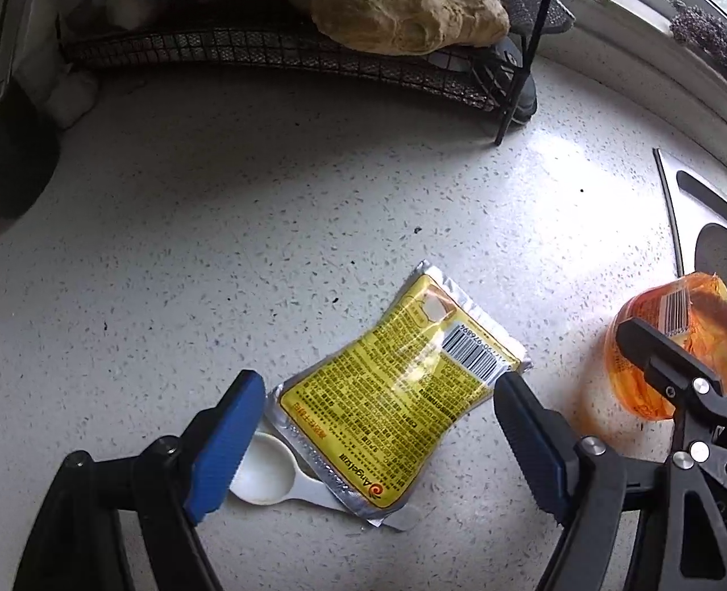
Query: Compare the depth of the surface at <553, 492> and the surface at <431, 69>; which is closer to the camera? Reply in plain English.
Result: That's the surface at <553, 492>.
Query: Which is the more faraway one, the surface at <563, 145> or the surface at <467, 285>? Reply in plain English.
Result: The surface at <563, 145>.
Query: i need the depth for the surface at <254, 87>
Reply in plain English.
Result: Looks like 18.7 cm.
